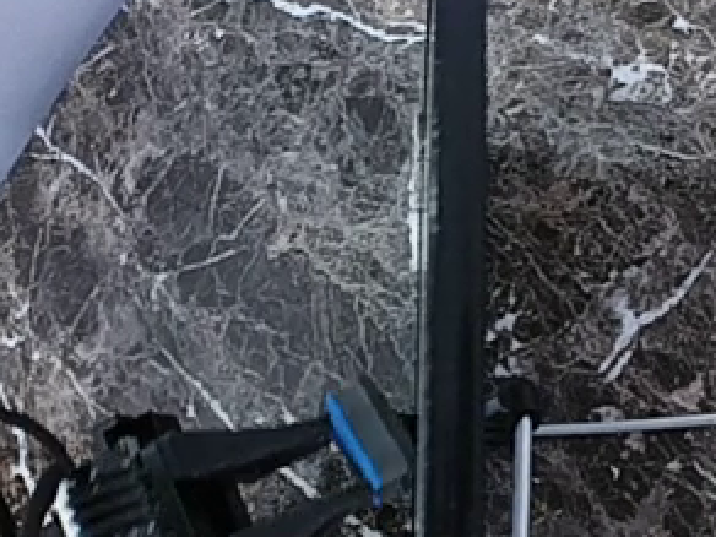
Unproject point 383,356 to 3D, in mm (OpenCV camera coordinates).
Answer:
(12, 43, 409)

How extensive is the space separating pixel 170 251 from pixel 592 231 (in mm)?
266

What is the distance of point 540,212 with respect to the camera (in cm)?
38.3

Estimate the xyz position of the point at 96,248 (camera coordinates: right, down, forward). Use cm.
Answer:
(-17.9, -1.2, 55.7)

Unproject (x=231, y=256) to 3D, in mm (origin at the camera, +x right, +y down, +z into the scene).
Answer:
(-73, -7, 483)

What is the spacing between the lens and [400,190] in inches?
16.91

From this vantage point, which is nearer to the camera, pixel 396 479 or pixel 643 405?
pixel 396 479

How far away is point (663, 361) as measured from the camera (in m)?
0.333

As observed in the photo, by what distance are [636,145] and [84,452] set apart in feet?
1.244

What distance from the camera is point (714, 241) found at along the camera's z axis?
1.094 ft

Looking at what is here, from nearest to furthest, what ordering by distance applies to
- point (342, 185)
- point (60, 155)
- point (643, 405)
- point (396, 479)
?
1. point (396, 479)
2. point (643, 405)
3. point (342, 185)
4. point (60, 155)

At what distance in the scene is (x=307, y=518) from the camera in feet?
1.007

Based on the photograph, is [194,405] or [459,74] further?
[194,405]

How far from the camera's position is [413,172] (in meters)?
0.429

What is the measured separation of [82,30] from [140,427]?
0.440 meters

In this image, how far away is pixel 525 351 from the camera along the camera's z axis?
0.369 metres

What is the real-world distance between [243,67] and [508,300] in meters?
0.248

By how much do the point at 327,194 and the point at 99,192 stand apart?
0.667ft

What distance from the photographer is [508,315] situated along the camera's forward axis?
1.241 feet

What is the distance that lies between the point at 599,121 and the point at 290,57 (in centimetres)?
20.7

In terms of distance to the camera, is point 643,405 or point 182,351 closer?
point 643,405

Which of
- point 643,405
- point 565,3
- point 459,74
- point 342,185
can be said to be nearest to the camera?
point 459,74

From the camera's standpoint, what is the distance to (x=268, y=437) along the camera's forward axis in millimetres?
324
